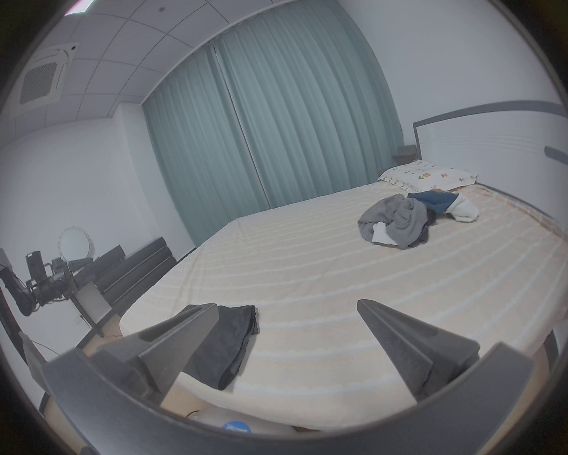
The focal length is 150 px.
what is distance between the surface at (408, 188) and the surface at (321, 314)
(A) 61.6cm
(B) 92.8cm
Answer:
B
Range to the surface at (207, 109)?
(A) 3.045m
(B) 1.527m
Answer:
B
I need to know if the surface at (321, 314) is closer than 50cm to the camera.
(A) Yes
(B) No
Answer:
A
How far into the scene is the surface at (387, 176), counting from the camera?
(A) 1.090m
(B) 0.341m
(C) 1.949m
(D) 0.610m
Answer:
A
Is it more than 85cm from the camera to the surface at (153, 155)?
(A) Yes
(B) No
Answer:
A
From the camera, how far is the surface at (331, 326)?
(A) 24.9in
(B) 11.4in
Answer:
B
